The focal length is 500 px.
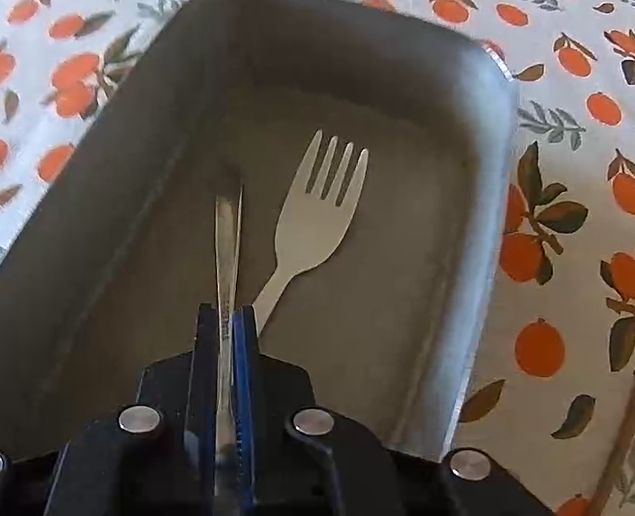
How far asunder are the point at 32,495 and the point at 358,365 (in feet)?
0.375

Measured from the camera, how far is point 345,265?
178 millimetres

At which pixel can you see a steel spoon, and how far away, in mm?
[227,236], 180 mm

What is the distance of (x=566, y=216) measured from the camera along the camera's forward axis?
19.3 centimetres

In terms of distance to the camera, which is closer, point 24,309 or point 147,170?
point 24,309

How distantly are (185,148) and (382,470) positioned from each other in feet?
0.517

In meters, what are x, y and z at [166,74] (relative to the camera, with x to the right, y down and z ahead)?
(-0.052, -0.065, 0.163)

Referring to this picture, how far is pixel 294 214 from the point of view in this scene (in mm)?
177

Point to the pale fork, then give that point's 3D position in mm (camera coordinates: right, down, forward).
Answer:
(312, 210), at (-2, -17, 176)

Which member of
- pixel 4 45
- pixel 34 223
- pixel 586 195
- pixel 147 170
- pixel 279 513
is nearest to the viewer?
pixel 279 513

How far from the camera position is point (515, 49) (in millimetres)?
235

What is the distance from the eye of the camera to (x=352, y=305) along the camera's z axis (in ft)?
0.565

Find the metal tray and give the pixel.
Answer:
[486,171]

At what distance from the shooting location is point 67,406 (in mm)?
150

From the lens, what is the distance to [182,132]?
0.626 ft

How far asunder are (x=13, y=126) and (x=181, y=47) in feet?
0.334

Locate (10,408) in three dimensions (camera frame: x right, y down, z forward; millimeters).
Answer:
(-91, 50, 129)

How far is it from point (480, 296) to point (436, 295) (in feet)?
0.176

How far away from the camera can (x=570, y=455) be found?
153 mm

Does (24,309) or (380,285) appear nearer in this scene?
(24,309)
